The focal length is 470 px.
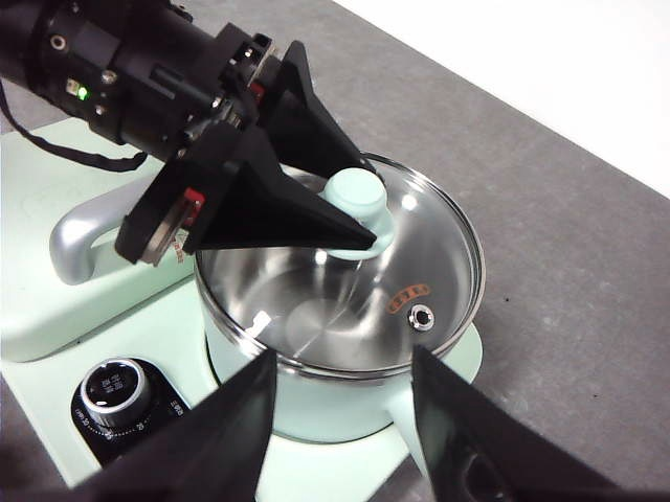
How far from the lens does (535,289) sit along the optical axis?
17.78 inches

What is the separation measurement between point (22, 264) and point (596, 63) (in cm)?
61.0

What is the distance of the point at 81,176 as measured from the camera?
0.339m

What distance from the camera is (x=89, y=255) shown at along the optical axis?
280 millimetres

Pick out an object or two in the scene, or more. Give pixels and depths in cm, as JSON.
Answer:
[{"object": "small steamer", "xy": [335, 403], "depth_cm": 22.8}]

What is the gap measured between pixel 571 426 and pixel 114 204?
36.1cm

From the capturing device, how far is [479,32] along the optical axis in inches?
25.50

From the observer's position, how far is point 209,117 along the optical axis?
183mm

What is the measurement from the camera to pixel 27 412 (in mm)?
264

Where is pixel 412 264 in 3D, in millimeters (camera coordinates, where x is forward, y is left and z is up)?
(291, -43, -9)

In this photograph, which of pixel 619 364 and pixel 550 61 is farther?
pixel 550 61

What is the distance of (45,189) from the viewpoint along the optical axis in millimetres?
325

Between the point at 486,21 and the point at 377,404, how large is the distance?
578mm

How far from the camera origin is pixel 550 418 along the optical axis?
0.368 meters

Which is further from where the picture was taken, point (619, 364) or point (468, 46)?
point (468, 46)

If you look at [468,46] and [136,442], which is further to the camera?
[468,46]

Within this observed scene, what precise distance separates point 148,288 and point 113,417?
0.282ft

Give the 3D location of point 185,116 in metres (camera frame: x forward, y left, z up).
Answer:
(0.182, 0.060, 0.051)
